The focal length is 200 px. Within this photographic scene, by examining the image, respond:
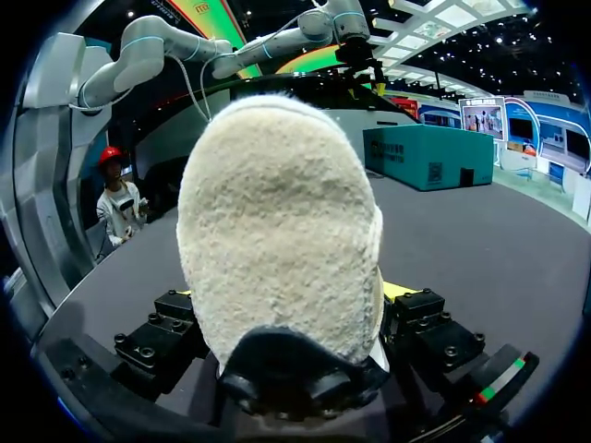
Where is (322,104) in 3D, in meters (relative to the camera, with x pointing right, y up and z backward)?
(0.339, 1.456, -2.333)

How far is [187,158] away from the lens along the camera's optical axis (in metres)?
2.393

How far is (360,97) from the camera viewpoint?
2244mm

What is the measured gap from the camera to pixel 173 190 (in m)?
2.513

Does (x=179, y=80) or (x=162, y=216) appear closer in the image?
(x=162, y=216)

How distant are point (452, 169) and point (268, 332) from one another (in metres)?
0.474

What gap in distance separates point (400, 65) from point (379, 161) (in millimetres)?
6369

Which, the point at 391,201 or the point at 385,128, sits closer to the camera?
the point at 391,201

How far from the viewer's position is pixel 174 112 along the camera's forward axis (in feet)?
7.273

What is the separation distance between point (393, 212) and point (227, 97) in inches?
104.51

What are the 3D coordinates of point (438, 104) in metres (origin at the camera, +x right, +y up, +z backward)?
(4.454, 3.431, -4.288)

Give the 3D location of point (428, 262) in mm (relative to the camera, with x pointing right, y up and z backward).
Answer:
(127, -48, -155)

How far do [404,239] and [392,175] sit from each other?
0.330 metres

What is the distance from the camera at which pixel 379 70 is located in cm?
39.0

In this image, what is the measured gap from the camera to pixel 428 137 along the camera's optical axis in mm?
309

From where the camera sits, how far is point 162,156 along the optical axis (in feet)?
7.746

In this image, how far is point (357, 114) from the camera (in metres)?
2.295

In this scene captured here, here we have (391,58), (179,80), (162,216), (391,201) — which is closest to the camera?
(391,201)

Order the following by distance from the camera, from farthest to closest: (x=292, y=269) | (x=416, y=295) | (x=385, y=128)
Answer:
(x=385, y=128) → (x=416, y=295) → (x=292, y=269)

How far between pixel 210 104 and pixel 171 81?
3.069 feet

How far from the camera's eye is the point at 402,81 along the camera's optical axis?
4304mm

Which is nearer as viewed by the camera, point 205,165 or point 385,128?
point 205,165

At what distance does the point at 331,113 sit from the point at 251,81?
1167 millimetres
